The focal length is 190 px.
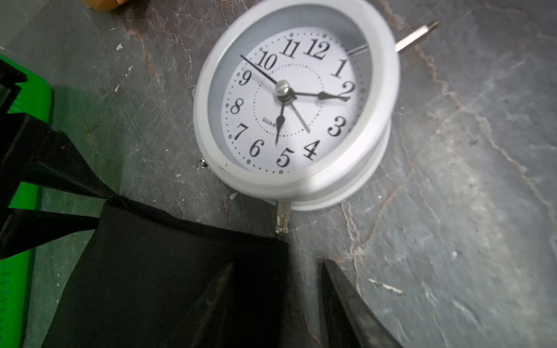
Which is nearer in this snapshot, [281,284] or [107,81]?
[281,284]

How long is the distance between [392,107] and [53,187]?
18.8 cm

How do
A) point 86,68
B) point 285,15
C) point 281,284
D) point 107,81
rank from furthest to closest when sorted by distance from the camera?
point 86,68 > point 107,81 > point 281,284 > point 285,15

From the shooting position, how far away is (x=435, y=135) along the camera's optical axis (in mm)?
94

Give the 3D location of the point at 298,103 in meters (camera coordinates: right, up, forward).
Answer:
(0.009, 0.025, 0.083)

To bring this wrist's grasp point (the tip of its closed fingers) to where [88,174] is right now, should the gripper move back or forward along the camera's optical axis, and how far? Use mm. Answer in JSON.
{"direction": "forward", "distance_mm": 42}

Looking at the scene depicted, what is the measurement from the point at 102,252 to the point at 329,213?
0.595ft

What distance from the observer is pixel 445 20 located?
100mm

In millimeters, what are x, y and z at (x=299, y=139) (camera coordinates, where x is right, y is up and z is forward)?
(9, 10, 80)

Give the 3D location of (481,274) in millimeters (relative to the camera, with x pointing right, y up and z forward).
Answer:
(84, -42, 80)

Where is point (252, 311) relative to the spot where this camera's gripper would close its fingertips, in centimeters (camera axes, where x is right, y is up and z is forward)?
(-1.4, -2.5, 1.3)

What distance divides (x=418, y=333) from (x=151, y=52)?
0.274 m

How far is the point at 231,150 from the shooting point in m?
0.088

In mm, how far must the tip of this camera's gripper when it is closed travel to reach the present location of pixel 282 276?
14

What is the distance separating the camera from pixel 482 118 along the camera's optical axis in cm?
8.8

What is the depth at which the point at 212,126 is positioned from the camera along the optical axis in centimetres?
8.7

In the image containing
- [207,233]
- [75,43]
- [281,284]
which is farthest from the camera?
[75,43]

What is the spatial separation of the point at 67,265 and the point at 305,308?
0.232 m

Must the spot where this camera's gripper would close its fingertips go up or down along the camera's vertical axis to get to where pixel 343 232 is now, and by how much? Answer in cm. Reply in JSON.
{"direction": "up", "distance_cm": 1.8}

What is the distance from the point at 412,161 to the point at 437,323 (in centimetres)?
6.6

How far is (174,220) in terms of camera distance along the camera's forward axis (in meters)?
0.143

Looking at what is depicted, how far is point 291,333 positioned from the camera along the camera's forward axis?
4.02 inches

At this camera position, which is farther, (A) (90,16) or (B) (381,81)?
(A) (90,16)

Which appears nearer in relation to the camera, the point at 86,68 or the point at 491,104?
the point at 491,104

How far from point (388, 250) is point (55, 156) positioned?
192 mm

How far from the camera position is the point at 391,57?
6.5 centimetres

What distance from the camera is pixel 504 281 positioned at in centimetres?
7.7
